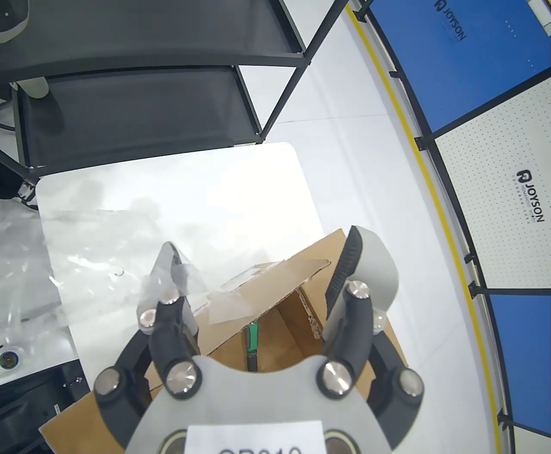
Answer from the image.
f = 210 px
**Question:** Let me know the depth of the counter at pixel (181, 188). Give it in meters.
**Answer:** 0.473 m

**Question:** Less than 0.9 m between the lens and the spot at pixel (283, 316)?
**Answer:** yes

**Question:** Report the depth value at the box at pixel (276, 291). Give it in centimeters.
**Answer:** 23.2 cm

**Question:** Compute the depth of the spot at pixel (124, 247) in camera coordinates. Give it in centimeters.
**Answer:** 41.5 cm

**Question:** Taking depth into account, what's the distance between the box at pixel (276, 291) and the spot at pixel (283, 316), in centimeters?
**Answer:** 28.0 cm

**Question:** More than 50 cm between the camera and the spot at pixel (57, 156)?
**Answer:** yes

